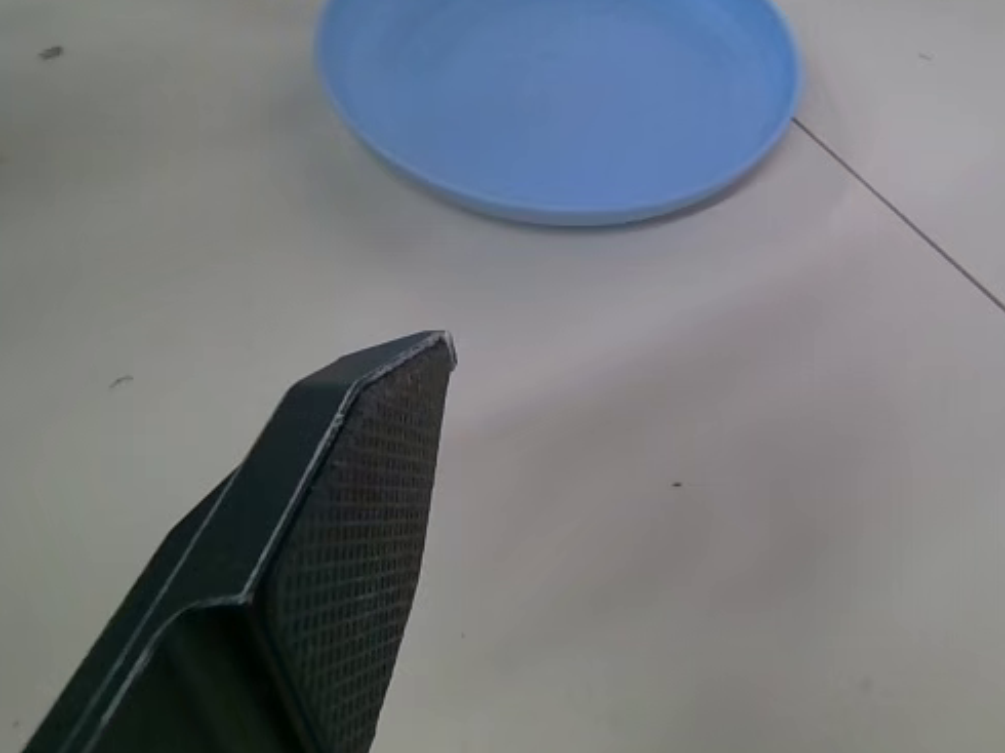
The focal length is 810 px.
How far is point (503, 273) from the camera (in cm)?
28.5
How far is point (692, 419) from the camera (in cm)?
26.1
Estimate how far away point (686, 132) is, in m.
0.339
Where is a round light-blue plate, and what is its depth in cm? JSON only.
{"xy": [565, 68], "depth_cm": 35.4}
